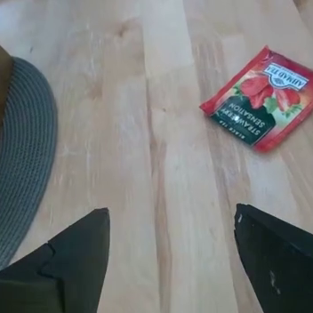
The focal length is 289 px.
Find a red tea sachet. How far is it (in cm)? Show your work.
Position in the image: (267, 96)
Edges: (231, 132), (301, 65)
Size in pixels = sqrt((301 - 231)^2 + (132 - 65)^2) = 97 px
Real size ≈ 7.4 cm
Distance = focal length * real size / size in pixels = 289 * 7.4 / 97 = 22.0 cm
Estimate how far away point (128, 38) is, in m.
0.312
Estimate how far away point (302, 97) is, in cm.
20.6
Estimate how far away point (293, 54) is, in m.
0.228
